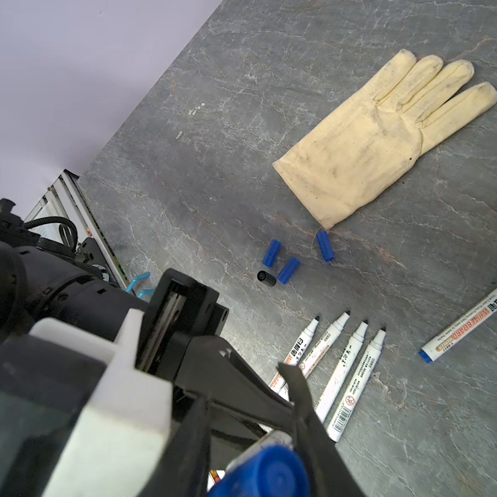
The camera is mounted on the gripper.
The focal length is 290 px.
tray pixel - can't see any tray
the cream glove at column 380, row 142 lateral side relative to the gripper - right
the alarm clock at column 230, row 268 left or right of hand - alarm clock not visible
